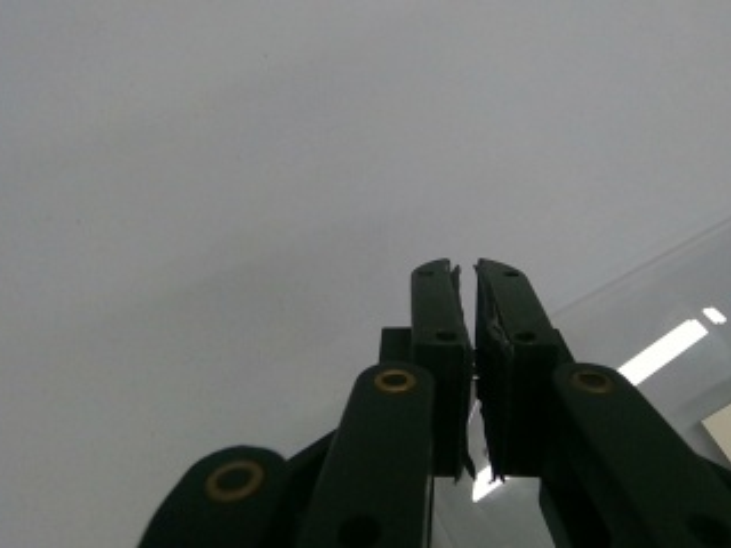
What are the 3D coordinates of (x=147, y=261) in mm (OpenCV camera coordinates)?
(-69, -4, 166)

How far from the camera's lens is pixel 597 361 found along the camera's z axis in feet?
0.50

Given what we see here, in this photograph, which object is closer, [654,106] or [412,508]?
[412,508]

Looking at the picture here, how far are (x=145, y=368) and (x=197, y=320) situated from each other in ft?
0.07

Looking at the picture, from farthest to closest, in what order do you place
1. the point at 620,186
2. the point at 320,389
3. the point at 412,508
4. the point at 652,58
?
the point at 652,58 → the point at 620,186 → the point at 320,389 → the point at 412,508

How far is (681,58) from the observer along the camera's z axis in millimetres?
200

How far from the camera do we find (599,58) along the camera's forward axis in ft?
0.66

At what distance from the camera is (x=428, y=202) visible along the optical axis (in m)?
0.17

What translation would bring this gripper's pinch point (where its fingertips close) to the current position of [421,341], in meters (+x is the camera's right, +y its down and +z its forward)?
(-0.012, 0.003, -0.032)

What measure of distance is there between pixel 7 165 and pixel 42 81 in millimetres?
37

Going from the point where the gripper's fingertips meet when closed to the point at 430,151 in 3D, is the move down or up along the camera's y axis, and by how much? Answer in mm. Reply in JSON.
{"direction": "up", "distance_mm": 53}

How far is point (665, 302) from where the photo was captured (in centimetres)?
15.9

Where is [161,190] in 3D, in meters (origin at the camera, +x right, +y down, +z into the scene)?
(-0.069, -0.028, 0.176)

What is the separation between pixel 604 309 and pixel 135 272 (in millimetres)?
153

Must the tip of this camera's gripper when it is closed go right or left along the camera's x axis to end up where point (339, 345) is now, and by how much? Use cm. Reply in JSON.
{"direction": "left", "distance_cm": 2.9}

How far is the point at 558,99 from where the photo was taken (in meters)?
0.19

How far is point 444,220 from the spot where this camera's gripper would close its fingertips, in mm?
65

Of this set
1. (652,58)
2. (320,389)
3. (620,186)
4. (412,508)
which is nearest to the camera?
(412,508)

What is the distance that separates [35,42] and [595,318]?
0.23m

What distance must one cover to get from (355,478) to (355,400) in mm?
15

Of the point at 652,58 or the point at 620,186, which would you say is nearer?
the point at 620,186

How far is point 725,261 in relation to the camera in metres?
0.17

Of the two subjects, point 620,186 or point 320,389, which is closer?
point 320,389

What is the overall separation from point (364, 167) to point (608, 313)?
98 millimetres

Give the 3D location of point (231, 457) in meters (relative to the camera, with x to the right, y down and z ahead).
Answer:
(-0.016, 0.023, 0.063)

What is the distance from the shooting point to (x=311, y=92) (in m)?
0.19

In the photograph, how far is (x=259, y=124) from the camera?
186 mm
